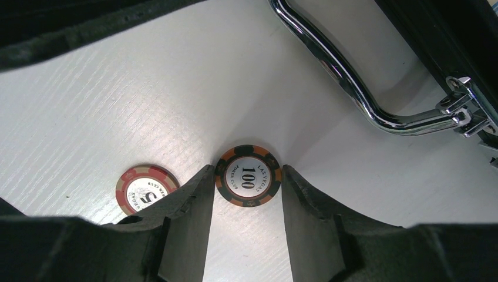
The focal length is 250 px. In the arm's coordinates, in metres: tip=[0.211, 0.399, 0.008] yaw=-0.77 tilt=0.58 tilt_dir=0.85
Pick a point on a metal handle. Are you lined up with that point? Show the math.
Metal handle: at (429, 121)
Where the gripper would land: (248, 168)
Offset right in the picture ~ 0.086 m
Offset up in the picture ~ 0.035 m
Picture right, in the arm's axes = (cos(yaw), sin(yaw)) = (cos(-0.77), sin(-0.77)) = (0.718, -0.696)
Picture up, in the arm's axes = (-sin(yaw), cos(yaw)) = (0.696, 0.718)
Move = offset right * picture right + offset up * picture up = 0.086 * (0.718, -0.696) + 0.035 * (0.696, 0.718) = (0.086, -0.035) m
Goal = tip + move = (0.211, 0.399) + (0.086, -0.035) = (0.297, 0.364) m
Distance to move = sqrt(0.086**2 + (-0.035)**2) = 0.093 m
Lined up (within 0.02 m)? 0.093 >= 0.02, so no
